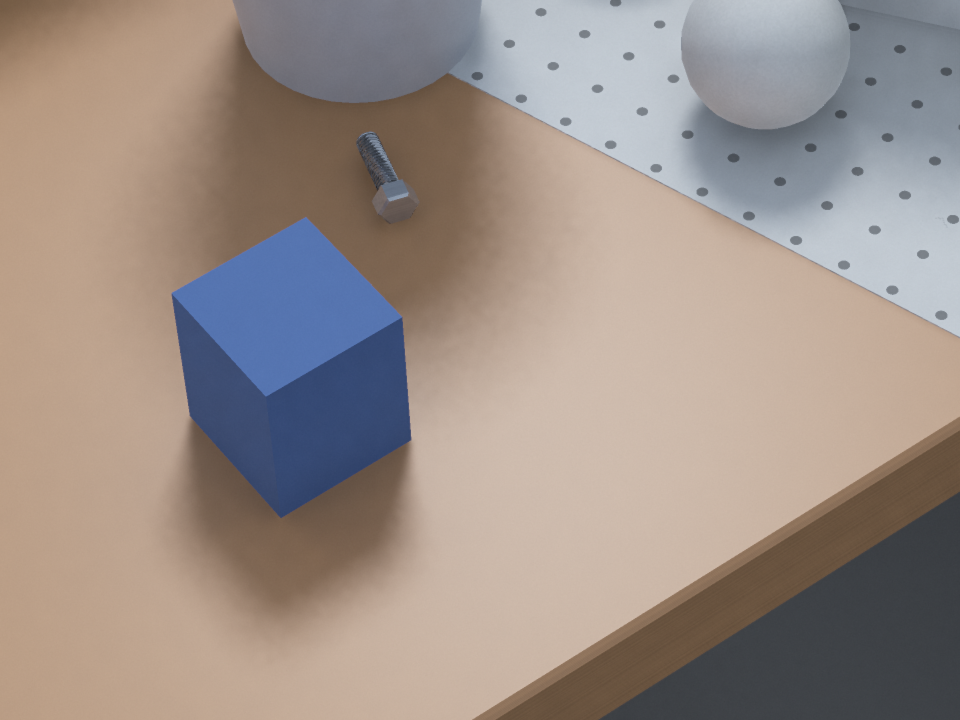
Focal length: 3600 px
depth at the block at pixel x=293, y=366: 31.2 inches.
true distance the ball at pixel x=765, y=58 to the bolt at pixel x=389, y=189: 3.8 inches.
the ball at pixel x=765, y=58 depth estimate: 33.9 inches.
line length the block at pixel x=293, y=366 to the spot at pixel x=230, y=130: 4.8 inches.
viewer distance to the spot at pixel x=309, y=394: 31.3 inches.
